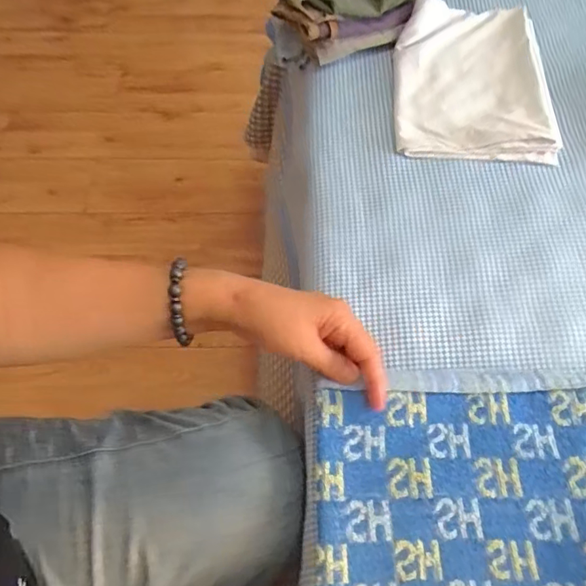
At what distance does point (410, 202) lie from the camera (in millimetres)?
596

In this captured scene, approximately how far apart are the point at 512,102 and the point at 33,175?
1.155 m

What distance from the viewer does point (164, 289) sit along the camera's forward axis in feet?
1.244

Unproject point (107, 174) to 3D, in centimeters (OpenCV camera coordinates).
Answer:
(-43.2, -27.7, 121.6)

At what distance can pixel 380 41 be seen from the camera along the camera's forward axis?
1.890ft

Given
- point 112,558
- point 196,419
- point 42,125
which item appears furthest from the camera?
point 42,125

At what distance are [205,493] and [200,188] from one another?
931 mm

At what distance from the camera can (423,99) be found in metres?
0.549

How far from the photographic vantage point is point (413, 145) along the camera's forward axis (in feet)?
1.689

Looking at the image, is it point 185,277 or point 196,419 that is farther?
point 196,419

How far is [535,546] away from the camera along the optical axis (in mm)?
349

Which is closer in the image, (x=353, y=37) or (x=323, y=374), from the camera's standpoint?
(x=323, y=374)

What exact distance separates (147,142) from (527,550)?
3.830ft

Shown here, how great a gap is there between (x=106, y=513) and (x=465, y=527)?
0.871 feet

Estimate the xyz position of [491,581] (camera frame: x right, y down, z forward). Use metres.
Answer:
(0.139, 0.201, 0.342)

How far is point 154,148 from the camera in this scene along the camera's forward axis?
3.999 ft

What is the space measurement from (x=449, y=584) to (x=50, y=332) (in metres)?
0.345

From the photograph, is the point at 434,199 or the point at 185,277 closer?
the point at 185,277

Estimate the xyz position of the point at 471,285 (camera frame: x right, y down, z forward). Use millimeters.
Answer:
(226, -9, 633)

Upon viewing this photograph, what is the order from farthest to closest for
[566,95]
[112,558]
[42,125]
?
[42,125], [566,95], [112,558]

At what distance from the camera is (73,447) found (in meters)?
0.414

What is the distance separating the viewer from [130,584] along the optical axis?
1.245ft

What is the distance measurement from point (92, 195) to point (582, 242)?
3.515 ft
